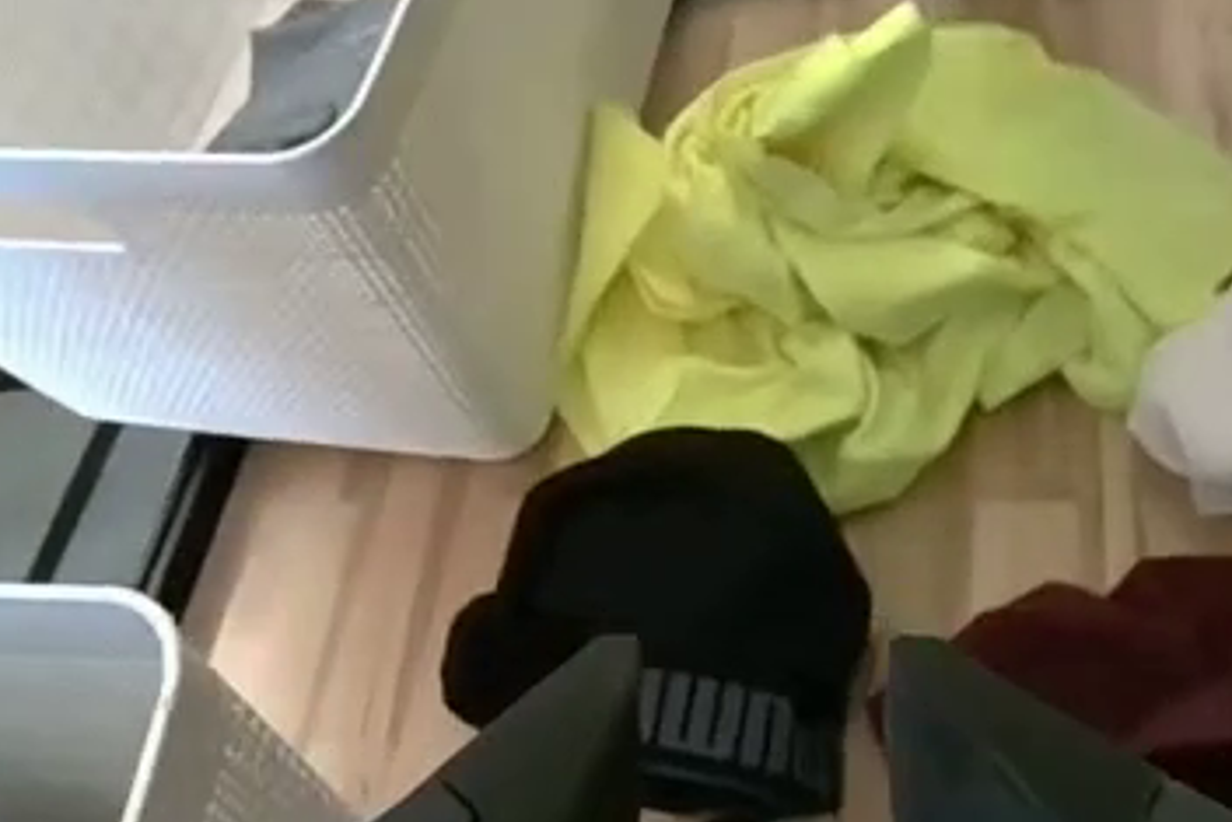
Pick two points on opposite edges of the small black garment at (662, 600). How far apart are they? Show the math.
Actual span ≈ 12.8 cm
Endpoints: (512, 530), (848, 688)
Span in pixels = sqrt((848 - 512)^2 + (688 - 530)^2) = 371 px
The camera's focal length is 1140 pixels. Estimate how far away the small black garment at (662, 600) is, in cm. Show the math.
Depth = focal length * actual span / span in pixels = 1140 * 12.8 / 371 = 39.3 cm
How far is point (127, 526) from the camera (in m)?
0.553
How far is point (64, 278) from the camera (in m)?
0.412
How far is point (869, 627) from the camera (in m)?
0.406
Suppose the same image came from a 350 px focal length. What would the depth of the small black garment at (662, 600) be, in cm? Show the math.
Depth = focal length * actual span / span in pixels = 350 * 12.8 / 371 = 12.1 cm
